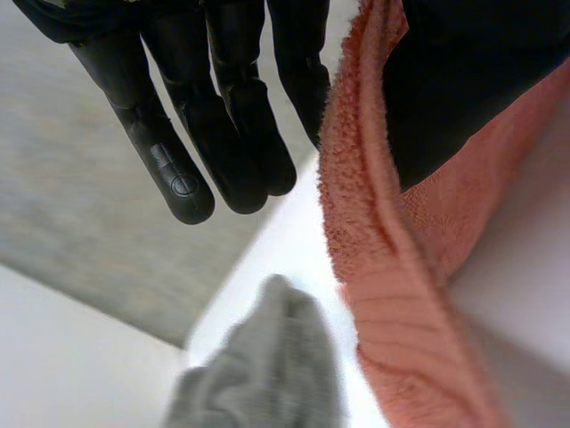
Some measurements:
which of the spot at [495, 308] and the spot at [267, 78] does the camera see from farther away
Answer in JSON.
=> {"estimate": "spot at [267, 78]"}
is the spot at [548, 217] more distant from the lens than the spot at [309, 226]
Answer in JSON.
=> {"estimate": false}
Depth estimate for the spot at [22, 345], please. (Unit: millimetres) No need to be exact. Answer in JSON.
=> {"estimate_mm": 490}
